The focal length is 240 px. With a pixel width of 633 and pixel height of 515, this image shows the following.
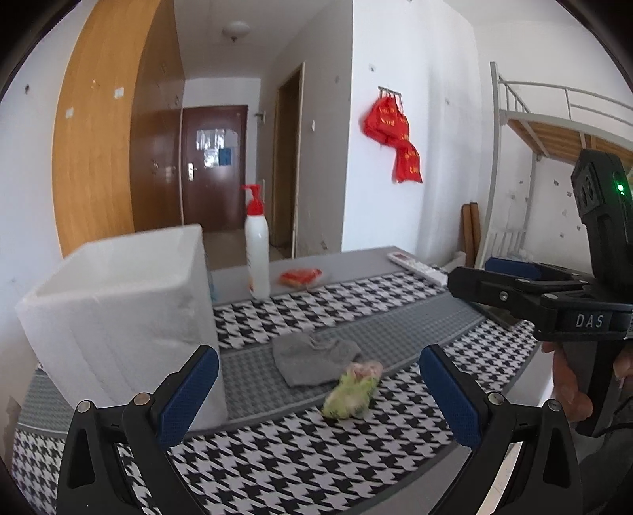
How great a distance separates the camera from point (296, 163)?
2.00m

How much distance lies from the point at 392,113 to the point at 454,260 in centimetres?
140.6

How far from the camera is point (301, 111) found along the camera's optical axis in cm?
177.5

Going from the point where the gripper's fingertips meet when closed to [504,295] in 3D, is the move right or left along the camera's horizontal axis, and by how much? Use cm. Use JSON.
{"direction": "right", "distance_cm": 9.5}

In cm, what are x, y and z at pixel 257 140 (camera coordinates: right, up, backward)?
(-92.7, 205.7, -321.8)

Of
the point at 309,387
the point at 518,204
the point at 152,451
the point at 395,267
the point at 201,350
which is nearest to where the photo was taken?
the point at 152,451

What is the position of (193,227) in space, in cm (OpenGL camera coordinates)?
(-14.8, 5.8, -25.8)

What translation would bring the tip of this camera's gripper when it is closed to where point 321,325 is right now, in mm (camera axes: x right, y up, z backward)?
(4, -41, -234)

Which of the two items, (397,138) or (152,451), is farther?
(397,138)

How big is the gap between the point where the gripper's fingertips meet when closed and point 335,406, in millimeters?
115

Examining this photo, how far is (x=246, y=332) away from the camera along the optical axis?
0.34 meters

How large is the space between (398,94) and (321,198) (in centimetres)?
96.1

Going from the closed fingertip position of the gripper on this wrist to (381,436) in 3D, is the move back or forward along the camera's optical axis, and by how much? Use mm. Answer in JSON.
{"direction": "forward", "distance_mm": 63}

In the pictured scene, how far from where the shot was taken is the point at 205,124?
9.261 feet

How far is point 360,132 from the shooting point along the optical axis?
1.28m

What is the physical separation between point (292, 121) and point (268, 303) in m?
2.65

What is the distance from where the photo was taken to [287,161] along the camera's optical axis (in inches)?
101.21

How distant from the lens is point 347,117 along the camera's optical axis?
4.093 ft

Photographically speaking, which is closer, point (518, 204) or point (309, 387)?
point (309, 387)

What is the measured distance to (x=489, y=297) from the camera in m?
0.11

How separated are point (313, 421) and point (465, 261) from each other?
7.608 feet

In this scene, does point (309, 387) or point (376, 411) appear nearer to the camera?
point (376, 411)

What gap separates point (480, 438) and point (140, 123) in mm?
1760

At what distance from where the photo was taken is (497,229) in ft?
4.06

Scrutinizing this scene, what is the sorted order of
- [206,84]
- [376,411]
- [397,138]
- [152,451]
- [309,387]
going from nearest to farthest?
[152,451], [376,411], [309,387], [397,138], [206,84]

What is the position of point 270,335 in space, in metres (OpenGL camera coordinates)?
(-0.068, -0.085, -0.336)

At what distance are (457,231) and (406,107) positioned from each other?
1281 mm
